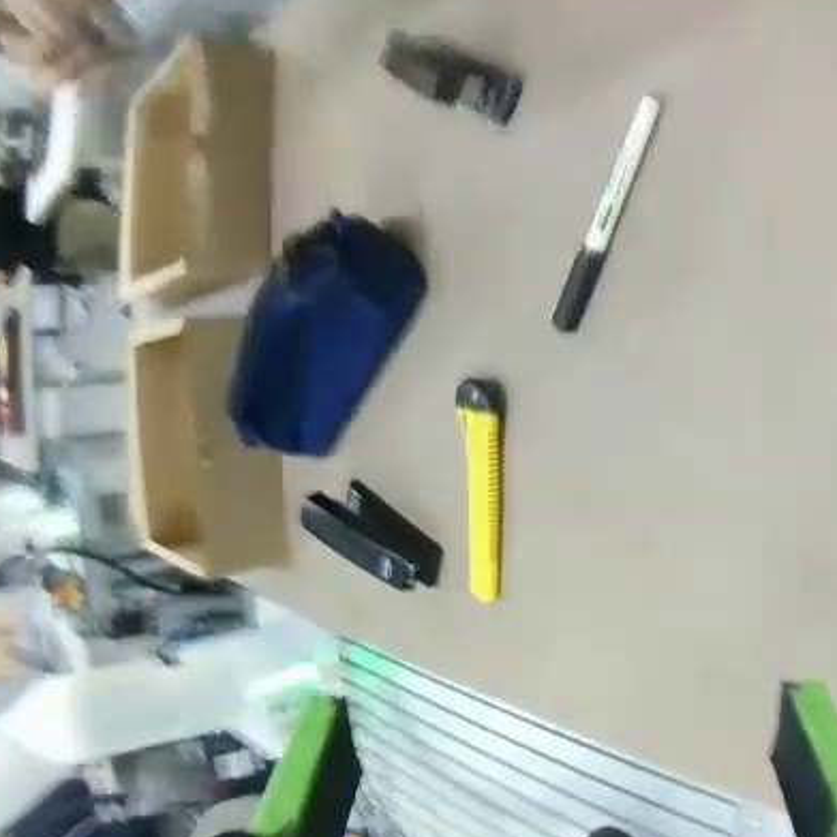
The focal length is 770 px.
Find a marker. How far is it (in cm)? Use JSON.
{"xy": [591, 255], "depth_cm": 39.2}
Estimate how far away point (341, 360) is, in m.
0.533
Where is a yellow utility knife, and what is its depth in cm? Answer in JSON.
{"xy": [476, 394], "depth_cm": 46.1}
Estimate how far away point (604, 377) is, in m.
0.409
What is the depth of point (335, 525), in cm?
54.7
